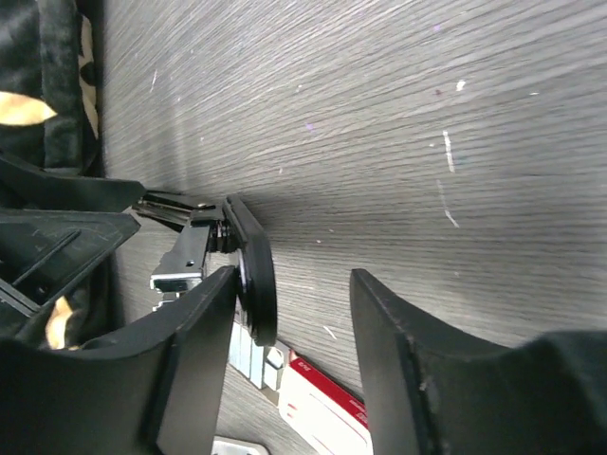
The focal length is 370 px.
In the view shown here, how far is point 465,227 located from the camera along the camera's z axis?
0.14m

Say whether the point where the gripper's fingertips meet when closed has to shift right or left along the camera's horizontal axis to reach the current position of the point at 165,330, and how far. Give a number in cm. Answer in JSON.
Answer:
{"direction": "left", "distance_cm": 2.8}

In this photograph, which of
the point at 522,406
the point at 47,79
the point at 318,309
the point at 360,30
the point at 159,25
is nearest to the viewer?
the point at 522,406

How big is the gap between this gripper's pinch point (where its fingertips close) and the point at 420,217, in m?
0.06

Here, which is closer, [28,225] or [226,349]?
[226,349]

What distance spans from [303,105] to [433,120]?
80mm

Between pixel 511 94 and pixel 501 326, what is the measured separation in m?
0.08

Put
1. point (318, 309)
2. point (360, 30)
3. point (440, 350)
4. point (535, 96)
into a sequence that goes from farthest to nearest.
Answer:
point (318, 309), point (360, 30), point (535, 96), point (440, 350)

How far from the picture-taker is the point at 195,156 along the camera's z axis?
30.7 centimetres

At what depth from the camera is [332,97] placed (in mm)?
189

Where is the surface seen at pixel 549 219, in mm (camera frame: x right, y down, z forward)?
(83, -4, 123)

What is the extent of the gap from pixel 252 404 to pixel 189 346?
22.0cm

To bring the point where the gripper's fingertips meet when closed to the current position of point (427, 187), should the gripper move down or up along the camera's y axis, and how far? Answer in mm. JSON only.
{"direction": "up", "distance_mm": 36}

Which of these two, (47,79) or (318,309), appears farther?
(47,79)

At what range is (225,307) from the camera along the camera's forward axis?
12.2 cm

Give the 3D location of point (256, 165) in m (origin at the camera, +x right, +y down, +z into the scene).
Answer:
(-0.027, -0.043, 0.244)

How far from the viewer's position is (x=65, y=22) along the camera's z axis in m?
0.41

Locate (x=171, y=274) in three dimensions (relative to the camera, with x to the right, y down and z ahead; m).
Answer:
(-0.063, 0.021, 0.184)

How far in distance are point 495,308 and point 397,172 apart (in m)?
0.07

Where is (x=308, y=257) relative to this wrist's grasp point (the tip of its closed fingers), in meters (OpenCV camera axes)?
(0.008, -0.003, 0.064)

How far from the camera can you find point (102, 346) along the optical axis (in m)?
0.07

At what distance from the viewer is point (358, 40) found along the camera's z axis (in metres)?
0.17

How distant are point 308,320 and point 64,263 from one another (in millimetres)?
164

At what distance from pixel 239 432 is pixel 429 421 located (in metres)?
0.27

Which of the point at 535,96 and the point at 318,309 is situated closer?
the point at 535,96

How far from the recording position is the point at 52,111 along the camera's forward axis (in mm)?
452

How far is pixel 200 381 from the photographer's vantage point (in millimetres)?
91
